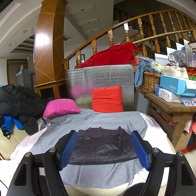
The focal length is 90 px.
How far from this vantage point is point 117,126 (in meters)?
0.767

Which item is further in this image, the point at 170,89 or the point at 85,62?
the point at 85,62

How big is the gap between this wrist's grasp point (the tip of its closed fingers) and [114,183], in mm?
393

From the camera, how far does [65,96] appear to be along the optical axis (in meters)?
1.423

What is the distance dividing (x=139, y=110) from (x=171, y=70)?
917 mm

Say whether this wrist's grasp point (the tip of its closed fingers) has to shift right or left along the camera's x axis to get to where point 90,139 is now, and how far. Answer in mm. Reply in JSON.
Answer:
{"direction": "left", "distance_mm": 58}

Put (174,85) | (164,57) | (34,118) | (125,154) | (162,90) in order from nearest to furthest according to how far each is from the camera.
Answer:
(125,154), (174,85), (162,90), (34,118), (164,57)

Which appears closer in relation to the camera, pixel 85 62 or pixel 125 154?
pixel 125 154

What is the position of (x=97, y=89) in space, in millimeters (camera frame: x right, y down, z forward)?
(-12, -115, 1318)

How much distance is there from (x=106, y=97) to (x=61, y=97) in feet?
2.197

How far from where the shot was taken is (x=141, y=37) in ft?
3.720

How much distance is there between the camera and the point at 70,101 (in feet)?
3.476

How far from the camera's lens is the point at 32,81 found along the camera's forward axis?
3.975 m

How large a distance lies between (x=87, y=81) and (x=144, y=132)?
3.345 feet

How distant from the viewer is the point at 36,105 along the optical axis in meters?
0.865

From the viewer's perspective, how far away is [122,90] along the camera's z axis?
1299 mm

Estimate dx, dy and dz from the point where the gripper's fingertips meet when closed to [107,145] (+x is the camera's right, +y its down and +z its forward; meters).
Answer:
(0.046, 0.219, 0.351)

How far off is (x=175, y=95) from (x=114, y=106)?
0.748m

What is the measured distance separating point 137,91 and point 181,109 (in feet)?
2.779

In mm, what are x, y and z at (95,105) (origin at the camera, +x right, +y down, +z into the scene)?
(-32, 101, 1203)

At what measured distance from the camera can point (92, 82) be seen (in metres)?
1.335

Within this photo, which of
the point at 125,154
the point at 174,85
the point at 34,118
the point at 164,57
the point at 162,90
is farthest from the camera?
the point at 164,57

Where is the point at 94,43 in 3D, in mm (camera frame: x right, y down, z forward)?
(-66, -823, 1236)

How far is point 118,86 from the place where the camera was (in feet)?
4.219

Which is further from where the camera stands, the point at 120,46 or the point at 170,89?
the point at 120,46

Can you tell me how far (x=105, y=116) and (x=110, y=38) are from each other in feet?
3.692

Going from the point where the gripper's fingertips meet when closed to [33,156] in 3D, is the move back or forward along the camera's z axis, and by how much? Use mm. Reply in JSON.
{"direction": "back", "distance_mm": 64}
